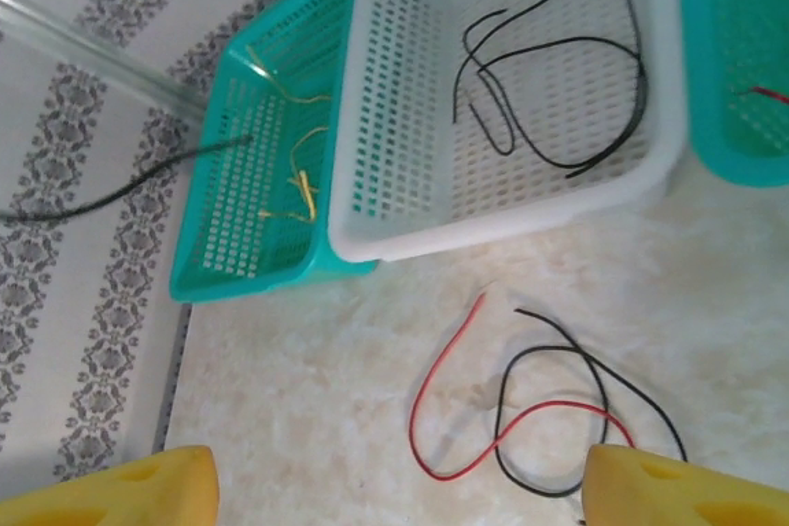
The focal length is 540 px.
Operator: right shift needed to reach the white basket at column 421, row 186? (Y/N)
Robot: Y
Operator: How much more must the gripper move forward for its fingers to be level with the white basket?
Robot: 0.403 m
